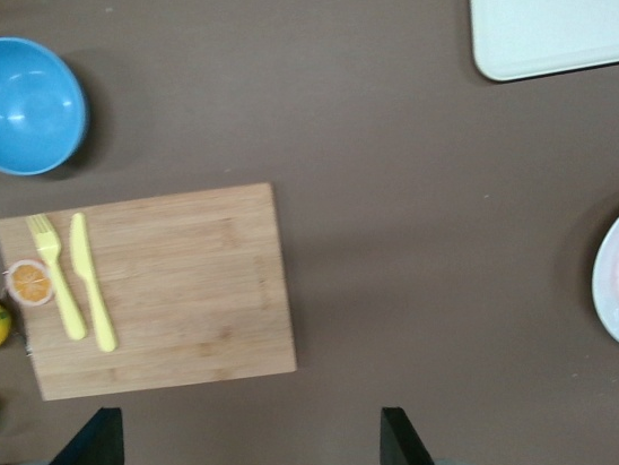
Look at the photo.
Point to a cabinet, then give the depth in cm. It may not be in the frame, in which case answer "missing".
missing

Where in the image can you see the wooden cutting board? It may not be in the frame, in which case answer "missing".
(158, 287)

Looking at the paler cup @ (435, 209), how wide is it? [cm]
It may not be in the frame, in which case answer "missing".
missing

